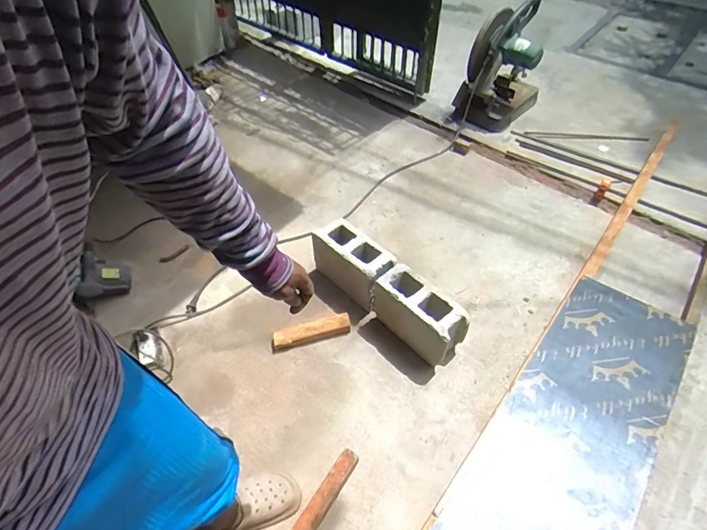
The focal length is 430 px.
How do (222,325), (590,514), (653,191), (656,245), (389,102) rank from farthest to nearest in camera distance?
1. (389,102)
2. (653,191)
3. (656,245)
4. (222,325)
5. (590,514)

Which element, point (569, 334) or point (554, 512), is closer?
point (554, 512)

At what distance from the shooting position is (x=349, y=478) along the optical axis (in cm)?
111.6

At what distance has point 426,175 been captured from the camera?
1981mm

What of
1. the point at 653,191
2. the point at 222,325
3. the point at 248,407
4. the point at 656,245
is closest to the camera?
the point at 248,407

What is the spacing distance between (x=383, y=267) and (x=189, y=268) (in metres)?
0.74

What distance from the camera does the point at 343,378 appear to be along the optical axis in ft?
4.25

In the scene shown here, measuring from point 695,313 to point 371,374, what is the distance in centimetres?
106.0

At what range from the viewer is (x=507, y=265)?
1.59 m

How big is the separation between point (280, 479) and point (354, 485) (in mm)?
186

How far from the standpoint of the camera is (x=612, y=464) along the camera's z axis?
1083mm

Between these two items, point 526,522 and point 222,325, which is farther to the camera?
point 222,325

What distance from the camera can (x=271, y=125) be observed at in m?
2.22

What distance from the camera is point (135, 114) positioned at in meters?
0.35

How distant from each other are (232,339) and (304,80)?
5.841ft

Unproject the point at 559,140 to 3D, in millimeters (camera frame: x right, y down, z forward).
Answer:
(993, -599, 2099)

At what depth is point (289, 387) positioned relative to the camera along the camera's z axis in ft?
4.20

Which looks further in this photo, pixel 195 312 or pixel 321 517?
pixel 195 312

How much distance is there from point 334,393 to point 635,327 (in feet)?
3.13

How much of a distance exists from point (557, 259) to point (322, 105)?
1413mm

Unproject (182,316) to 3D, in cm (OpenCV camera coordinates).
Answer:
(-56.7, 17.1, 143.7)

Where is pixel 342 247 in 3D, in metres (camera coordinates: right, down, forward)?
(-0.037, -0.056, 1.409)

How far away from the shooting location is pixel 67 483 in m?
0.42
